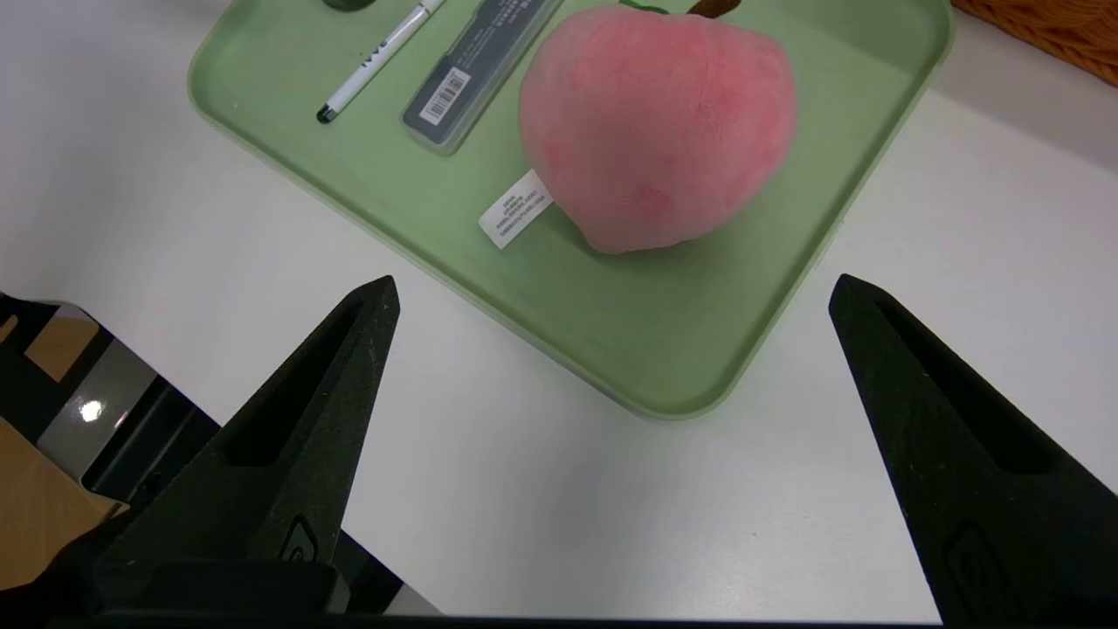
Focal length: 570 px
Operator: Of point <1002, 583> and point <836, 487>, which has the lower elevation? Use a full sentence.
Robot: Of point <1002, 583> and point <836, 487>, point <836, 487> is lower.
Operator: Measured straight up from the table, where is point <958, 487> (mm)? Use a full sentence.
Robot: Measured up from the table, point <958, 487> is at 209 millimetres.
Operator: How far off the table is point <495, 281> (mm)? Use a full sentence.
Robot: Point <495, 281> is 0 millimetres above the table.
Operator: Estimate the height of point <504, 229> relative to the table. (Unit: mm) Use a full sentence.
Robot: Measured up from the table, point <504, 229> is at 18 millimetres.
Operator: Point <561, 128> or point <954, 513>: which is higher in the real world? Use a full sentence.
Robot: Of point <561, 128> and point <954, 513>, point <954, 513> is higher.
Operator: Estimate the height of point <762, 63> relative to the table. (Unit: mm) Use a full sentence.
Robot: Relative to the table, the height of point <762, 63> is 77 millimetres.
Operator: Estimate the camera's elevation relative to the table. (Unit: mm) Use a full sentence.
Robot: The camera is 297 millimetres above the table.
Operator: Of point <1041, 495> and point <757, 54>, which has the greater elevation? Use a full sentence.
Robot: The one that's higher is point <1041, 495>.
